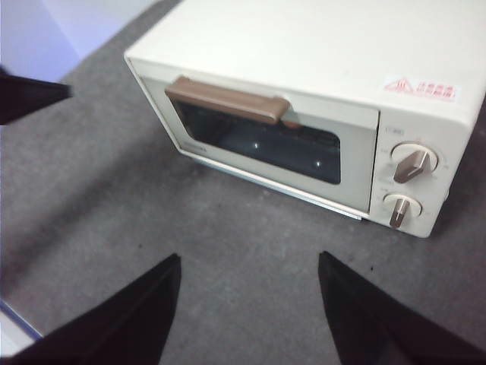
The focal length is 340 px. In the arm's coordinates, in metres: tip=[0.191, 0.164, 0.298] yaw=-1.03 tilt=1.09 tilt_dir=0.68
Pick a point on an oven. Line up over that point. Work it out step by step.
Oven: pixel (304, 53)
Spot straight below the gripper: below the picture
Offset right in the picture ~ 0.035 m
Offset up in the picture ~ 0.244 m
Picture right, in the arm's axes = (cos(yaw), sin(yaw)) = (cos(-1.03), sin(-1.03)) = (0.515, -0.857)
Picture up, in the arm's axes = (-sin(yaw), cos(yaw)) = (0.857, 0.515)
Move = offset right * picture right + offset up * picture up = 0.035 * (0.515, -0.857) + 0.244 * (0.857, 0.515) = (0.227, 0.096) m
Goal = tip + move = (0.191, 0.164) + (0.227, 0.096) = (0.418, 0.260) m
Distance to move = sqrt(0.227**2 + 0.096**2) = 0.246 m
Lined up already (within 0.02 m)? 0.246 >= 0.02, so no
